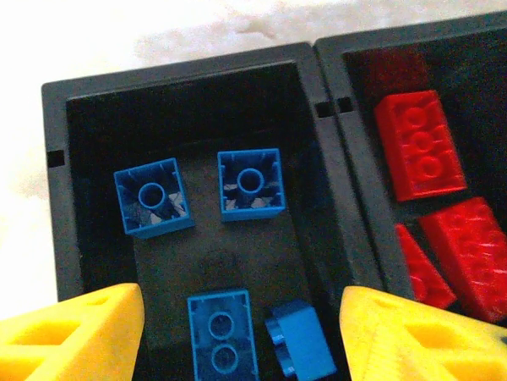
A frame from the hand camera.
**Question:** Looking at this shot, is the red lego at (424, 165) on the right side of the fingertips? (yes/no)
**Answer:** Yes.

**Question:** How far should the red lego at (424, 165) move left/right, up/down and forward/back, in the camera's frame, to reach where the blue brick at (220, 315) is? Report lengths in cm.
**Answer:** 12.2 cm to the left; 8.0 cm down; 2.5 cm back.

